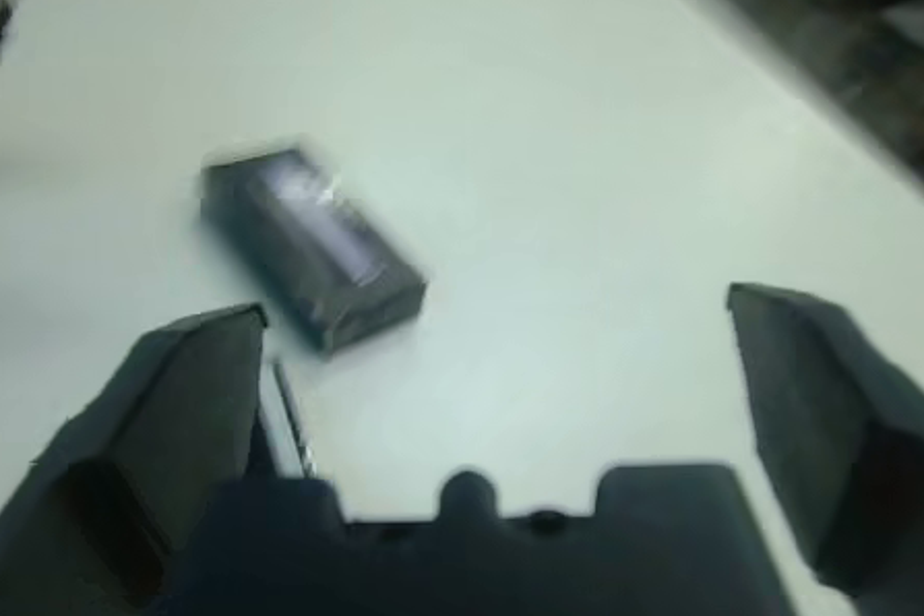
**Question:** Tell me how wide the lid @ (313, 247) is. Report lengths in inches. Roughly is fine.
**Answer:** 2 inches.

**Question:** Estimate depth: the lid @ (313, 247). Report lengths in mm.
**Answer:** 281 millimeters.

